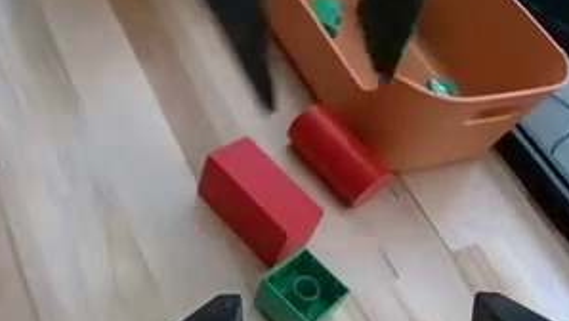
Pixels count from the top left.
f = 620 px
Could you check if the spot at pixel x=249, y=8 is closer to the camera than 7.3 inches? (yes/no) no
Which one is more in the foreground, the spot at pixel x=321, y=132 or the spot at pixel x=453, y=41? Answer in a sentence. Looking at the spot at pixel x=321, y=132 and the spot at pixel x=453, y=41, what sits nearer the lens is the spot at pixel x=321, y=132.
Calculate the distance from the spot at pixel x=272, y=125 to the spot at pixel x=457, y=283. Measure in inches. Answer in a sentence. Measured in 3D, the distance from the spot at pixel x=272, y=125 to the spot at pixel x=457, y=283 is 5.8 inches.
How far is the spot at pixel x=457, y=283 from me, looking through this camera (inches)? Answer in a sentence. As far as I can tell, the spot at pixel x=457, y=283 is 13.8 inches from the camera.
distance camera the spot at pixel x=529, y=276
Measure in inches. Answer in a sentence. Seen from the camera, the spot at pixel x=529, y=276 lies at a depth of 14.7 inches.
Compute the depth of the spot at pixel x=419, y=92 in camera coordinates. Measure in inches. Answer in a sentence. Seen from the camera, the spot at pixel x=419, y=92 lies at a depth of 13.0 inches.
the depth at the spot at pixel x=272, y=125 (inches)? Answer in a sentence. Looking through the camera, the spot at pixel x=272, y=125 is about 15.4 inches away.
how far between the spot at pixel x=529, y=276 and the spot at pixel x=419, y=92
Measure in inches. Answer in a sentence. The distance separating the spot at pixel x=529, y=276 and the spot at pixel x=419, y=92 is roughly 5.5 inches.
